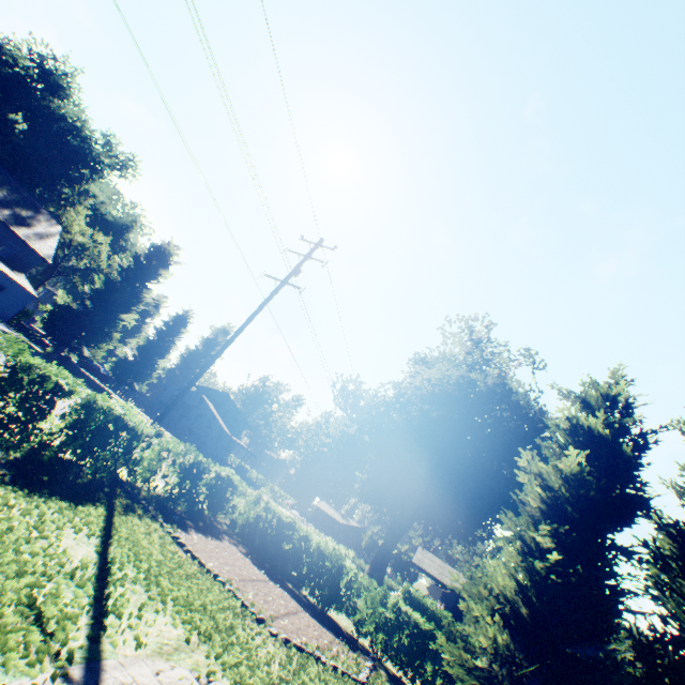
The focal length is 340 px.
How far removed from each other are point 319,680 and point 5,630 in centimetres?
618

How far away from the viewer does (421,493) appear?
2519cm

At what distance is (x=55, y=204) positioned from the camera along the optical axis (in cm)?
4375

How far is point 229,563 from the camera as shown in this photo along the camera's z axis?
10.2 metres

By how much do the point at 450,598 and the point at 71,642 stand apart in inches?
1970

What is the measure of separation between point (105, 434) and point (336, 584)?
30.9 ft

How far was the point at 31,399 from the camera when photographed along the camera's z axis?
266 inches

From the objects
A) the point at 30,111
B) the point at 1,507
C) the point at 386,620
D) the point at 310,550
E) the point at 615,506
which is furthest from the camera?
the point at 30,111

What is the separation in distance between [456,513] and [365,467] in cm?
796

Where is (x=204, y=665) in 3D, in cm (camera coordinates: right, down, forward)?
(-198, 464, 493)

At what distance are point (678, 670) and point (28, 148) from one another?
6101cm

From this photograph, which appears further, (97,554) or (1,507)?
(97,554)

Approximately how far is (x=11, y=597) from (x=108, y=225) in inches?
3176

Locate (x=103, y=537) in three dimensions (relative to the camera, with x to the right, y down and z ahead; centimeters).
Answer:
(-444, 363, 636)

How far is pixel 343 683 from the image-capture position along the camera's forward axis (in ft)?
25.1

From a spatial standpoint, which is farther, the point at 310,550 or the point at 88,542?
the point at 310,550

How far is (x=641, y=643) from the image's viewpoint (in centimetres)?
880

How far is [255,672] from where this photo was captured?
555cm

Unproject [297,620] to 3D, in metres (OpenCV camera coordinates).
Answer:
(-1.27, 7.73, 9.53)

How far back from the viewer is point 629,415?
1196cm

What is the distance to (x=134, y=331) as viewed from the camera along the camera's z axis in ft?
241

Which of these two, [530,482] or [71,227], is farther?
[71,227]

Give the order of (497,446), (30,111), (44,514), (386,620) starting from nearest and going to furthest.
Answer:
(44,514)
(386,620)
(497,446)
(30,111)
